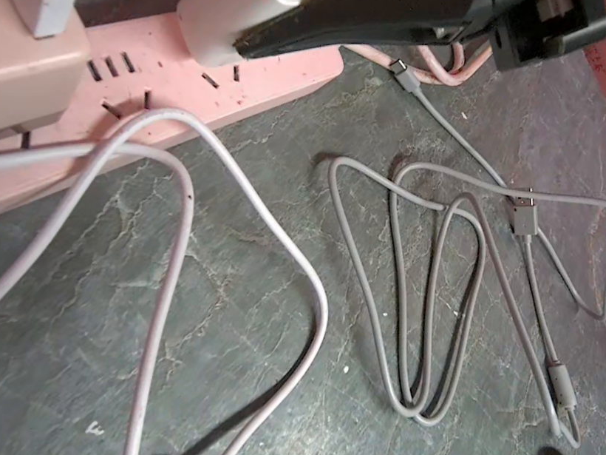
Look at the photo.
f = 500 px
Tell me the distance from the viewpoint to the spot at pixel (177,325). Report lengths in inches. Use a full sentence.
In this image, the depth of the spot at pixel (177,325) is roughly 8.2 inches.
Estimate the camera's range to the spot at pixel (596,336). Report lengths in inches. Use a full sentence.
The depth of the spot at pixel (596,336) is 15.7 inches.
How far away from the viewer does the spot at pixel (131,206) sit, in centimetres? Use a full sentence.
From the viewpoint of this photo, the spot at pixel (131,206) is 20.7 centimetres away.
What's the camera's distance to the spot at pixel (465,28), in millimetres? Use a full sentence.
The spot at pixel (465,28) sits 139 millimetres from the camera.
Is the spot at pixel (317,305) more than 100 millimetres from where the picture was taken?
yes
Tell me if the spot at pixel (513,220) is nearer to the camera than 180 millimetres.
no
